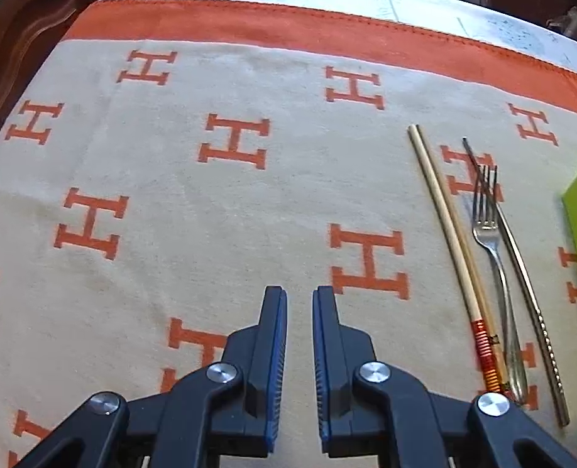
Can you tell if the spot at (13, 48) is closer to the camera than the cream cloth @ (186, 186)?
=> no
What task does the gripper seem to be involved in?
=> It seems to be picking up or arranging utensils on a table.
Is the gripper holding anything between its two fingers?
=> No, the space between its fingers is empty.
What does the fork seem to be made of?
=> Shiny metal
